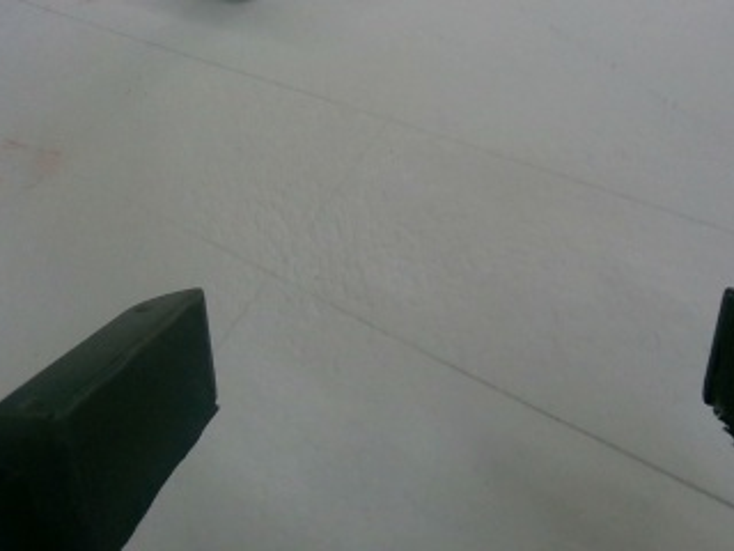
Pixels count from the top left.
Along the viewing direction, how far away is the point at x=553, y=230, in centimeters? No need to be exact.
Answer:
~19 cm
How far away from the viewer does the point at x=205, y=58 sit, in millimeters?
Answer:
~288 mm
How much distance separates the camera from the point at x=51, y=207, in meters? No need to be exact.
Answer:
~0.25 m
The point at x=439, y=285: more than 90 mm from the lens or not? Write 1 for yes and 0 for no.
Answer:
1
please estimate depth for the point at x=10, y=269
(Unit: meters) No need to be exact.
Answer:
~0.24 m
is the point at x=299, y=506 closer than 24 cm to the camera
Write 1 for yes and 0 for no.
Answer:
1
